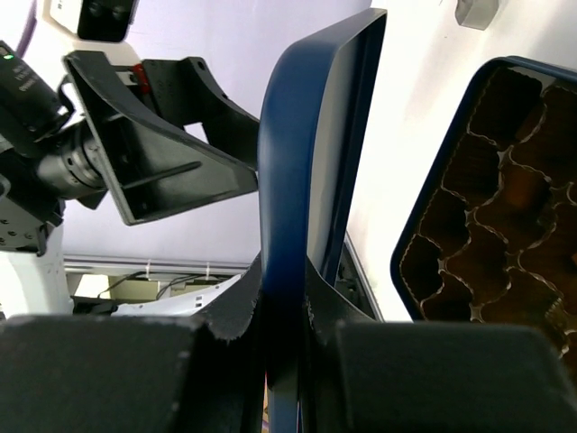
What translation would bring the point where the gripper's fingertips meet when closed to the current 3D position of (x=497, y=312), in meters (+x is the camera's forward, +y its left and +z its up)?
(0.063, -0.129, -0.041)

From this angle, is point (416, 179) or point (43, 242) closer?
point (43, 242)

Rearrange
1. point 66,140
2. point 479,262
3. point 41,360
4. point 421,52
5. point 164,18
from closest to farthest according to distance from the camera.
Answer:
point 41,360
point 479,262
point 66,140
point 421,52
point 164,18

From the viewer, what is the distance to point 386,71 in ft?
1.521

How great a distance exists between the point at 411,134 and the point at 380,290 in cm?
19.0

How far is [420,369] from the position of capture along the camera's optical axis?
31 millimetres

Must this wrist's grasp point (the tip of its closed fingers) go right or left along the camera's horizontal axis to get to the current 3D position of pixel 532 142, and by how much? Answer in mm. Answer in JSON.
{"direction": "right", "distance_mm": 140}

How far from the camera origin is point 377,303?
0.446m

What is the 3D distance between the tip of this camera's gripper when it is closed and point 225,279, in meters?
0.665

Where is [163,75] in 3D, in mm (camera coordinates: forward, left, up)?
(265, 95, 106)

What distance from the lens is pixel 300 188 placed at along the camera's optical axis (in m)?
0.085

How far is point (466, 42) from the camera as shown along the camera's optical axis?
1.033ft

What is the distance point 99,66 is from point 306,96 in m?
0.168

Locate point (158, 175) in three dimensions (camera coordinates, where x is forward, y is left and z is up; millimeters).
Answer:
(210, 79, 24)

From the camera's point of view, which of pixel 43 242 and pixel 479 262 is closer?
pixel 479 262

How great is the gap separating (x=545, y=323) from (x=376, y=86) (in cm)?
37.6

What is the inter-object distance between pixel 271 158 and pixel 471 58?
30.2 centimetres

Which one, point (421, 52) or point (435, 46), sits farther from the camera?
point (421, 52)

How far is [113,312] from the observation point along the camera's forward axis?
18.73 inches

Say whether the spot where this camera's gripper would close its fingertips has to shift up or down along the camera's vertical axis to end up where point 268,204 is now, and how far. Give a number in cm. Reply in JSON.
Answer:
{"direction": "up", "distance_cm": 2.1}

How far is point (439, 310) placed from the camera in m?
0.261

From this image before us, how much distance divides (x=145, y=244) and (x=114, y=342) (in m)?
0.797

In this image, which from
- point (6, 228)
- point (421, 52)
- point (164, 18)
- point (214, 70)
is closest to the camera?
point (6, 228)

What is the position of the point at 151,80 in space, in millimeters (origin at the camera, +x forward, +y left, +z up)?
(254, 100, 98)

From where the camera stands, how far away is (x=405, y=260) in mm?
296

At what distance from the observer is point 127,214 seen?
0.209 m

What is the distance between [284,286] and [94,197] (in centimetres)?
27.4
